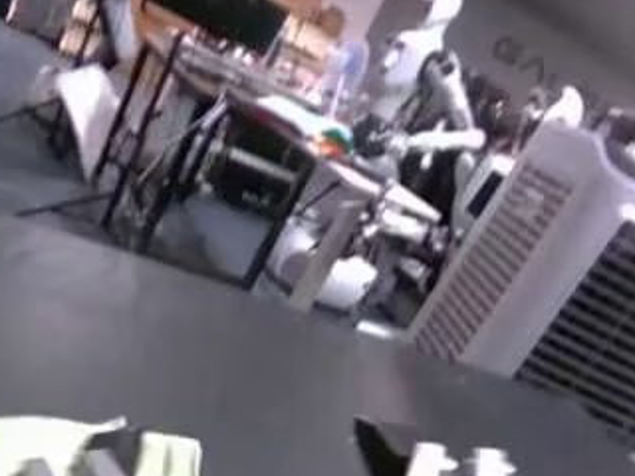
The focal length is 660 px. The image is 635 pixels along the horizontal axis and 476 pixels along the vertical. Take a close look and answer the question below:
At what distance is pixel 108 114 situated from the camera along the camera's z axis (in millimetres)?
3346

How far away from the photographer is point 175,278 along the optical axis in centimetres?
62.2

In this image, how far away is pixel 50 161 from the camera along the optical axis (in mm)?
3121

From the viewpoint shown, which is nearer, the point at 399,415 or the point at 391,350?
the point at 399,415

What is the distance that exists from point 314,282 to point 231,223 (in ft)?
5.799

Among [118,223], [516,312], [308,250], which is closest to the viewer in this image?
[516,312]

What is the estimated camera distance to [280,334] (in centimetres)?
63.9

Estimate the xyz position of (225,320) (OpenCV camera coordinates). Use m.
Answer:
(-0.087, 0.077, 0.601)

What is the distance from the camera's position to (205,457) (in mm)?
407

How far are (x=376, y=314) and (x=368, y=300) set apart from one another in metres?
0.084

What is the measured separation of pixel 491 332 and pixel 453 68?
66.45 inches

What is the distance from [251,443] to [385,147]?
8.090 ft

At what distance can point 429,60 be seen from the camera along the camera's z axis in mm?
2899

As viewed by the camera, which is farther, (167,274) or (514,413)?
(514,413)

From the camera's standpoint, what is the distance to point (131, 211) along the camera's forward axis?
2556mm

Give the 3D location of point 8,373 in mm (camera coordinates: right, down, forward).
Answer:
(-190, 83, 375)

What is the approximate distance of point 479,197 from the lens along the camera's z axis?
2.143 m

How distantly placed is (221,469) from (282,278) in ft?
8.883

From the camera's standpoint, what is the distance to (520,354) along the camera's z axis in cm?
141.7

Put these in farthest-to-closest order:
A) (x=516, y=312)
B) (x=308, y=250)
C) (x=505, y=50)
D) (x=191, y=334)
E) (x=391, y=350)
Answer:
(x=505, y=50)
(x=308, y=250)
(x=516, y=312)
(x=391, y=350)
(x=191, y=334)

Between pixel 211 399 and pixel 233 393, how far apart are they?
0.089ft

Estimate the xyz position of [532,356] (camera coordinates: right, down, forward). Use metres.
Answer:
(0.445, 0.250, 1.424)

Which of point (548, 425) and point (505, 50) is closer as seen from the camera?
point (548, 425)
